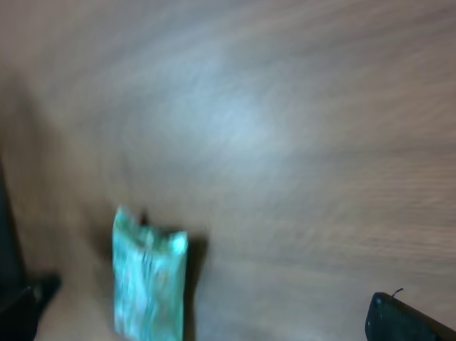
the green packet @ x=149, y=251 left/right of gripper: Left.
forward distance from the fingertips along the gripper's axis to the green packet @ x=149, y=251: 15.4 centimetres.
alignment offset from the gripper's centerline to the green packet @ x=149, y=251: Left by 4.3 centimetres and down by 9.2 centimetres.
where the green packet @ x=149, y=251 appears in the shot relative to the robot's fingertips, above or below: Above.
